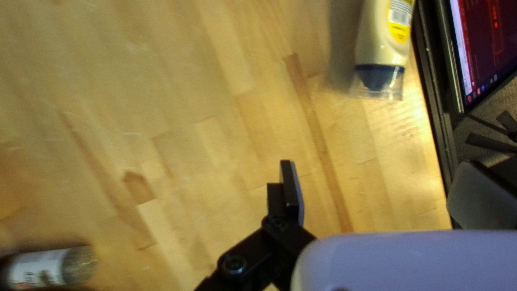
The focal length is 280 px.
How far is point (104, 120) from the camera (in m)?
0.335
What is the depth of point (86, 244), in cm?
37.8
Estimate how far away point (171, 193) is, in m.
0.363
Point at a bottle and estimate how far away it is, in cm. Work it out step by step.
Position in the image: (383, 44)
Edge pixels: (356, 44), (409, 52)
Size in the image = √((409 - 356)² + (52 - 44)²) = 54 px
Real size ≈ 5.3 cm
Depth = focal length × real size / size in the image = 280 × 5.3 / 54 = 27.5 cm
